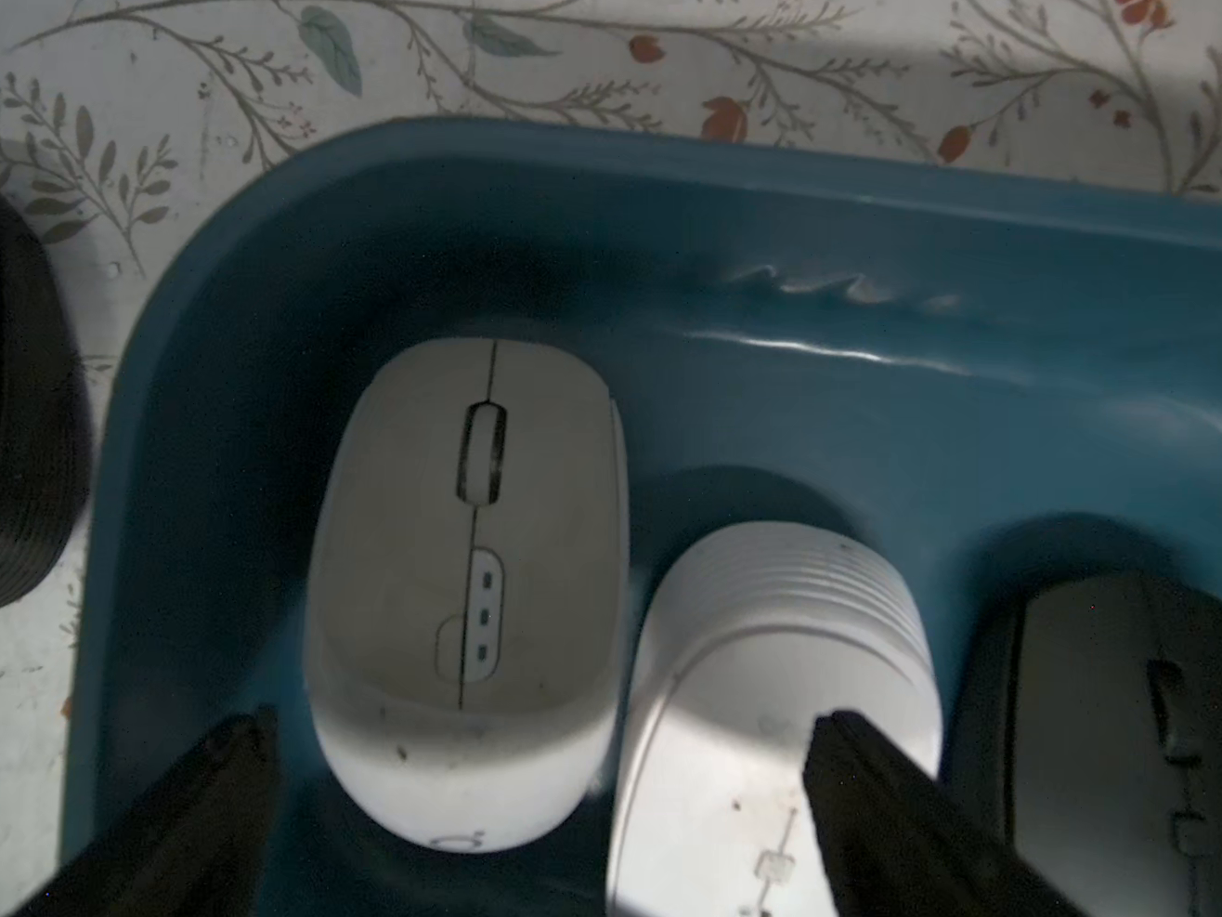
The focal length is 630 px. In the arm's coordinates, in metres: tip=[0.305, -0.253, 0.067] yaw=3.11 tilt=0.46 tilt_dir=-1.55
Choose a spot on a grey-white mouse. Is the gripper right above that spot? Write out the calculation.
Grey-white mouse: at (467, 569)
Where the gripper would land: (536, 688)
Gap right in the image ~ -0.013 m
Gap up in the image ~ 0.021 m
Image right, in the arm's axes = (cos(yaw), sin(yaw)) = (cos(3.11), sin(3.11)) = (-1.000, 0.032)
Image up, in the arm's axes = (-sin(yaw), cos(yaw)) = (-0.032, -1.000)
Move = gap right * image right + gap up * image up = -0.013 * (-1.000, 0.032) + 0.021 * (-0.032, -1.000) = (0.012, -0.021) m
Target = tip + move = (0.305, -0.253) + (0.012, -0.021) = (0.317, -0.274) m
Distance to move = sqrt(0.012**2 + (-0.021)**2) = 0.024 m
Lined up (within 0.02 m)? 0.024 >= 0.02, so no
